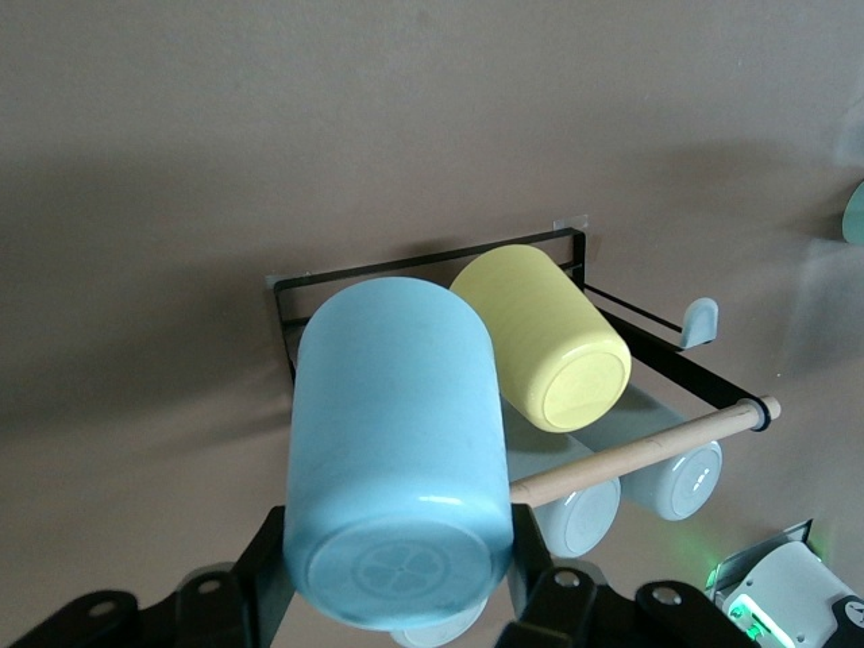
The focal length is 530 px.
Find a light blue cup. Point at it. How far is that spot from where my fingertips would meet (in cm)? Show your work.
Where the fingertips would meet: at (403, 527), depth ≈ 16.4 cm
Light blue cup: at (400, 525), depth ≈ 11.5 cm
Forward = object depth − fingertip depth = 11.5 − 16.4 = -4.9 cm
Right of the fingertips ≈ 0.2 cm
Down from the fingertips ≈ -1.9 cm
Straight-line distance = √(forward² + right² + down²) = √((-4.9)² + 0.2² + (-1.9)²) = 5.3 cm
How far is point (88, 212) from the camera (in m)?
0.278
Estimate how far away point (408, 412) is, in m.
0.131
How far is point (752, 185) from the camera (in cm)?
45.9
